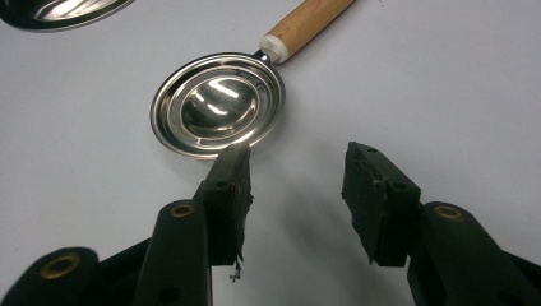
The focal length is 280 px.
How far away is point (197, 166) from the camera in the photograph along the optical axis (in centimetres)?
14.8

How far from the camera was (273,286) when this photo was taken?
0.390 feet

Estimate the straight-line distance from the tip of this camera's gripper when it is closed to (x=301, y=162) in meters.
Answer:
0.032

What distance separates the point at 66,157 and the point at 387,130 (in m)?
0.181

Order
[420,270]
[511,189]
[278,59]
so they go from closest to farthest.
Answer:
[420,270], [511,189], [278,59]

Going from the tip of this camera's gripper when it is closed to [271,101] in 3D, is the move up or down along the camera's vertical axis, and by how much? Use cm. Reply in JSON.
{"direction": "up", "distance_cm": 3.4}

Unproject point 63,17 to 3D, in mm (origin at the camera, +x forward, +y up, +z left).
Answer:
(218, 107, 164)

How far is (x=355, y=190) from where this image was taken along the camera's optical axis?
0.091 meters

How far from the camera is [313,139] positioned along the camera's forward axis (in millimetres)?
149

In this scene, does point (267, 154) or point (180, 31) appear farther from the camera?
point (180, 31)

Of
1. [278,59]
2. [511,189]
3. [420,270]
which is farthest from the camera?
[278,59]

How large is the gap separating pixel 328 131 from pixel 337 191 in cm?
3.4

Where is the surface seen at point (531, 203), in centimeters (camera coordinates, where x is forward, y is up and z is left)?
(12.4, -2.3, -11.8)

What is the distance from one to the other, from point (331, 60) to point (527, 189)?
0.119 meters

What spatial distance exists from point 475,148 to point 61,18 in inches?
11.71

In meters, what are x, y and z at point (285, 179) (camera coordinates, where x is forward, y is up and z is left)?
(0.140, -0.013, -0.008)

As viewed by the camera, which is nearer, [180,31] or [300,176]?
[300,176]

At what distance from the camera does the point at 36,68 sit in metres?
0.197

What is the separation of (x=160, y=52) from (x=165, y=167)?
90mm

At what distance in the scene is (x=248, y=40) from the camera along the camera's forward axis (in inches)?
7.44

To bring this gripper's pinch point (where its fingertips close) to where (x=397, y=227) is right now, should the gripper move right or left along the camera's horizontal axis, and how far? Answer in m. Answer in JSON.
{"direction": "right", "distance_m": 0.024}

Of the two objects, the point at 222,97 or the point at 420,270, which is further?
the point at 222,97

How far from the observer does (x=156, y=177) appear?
0.485 feet

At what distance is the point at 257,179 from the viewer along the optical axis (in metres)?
0.142

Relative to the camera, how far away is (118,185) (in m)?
0.148

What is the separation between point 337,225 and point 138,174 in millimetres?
107

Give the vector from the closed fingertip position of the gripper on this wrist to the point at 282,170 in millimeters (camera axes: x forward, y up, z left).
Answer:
(30, -3, 2)
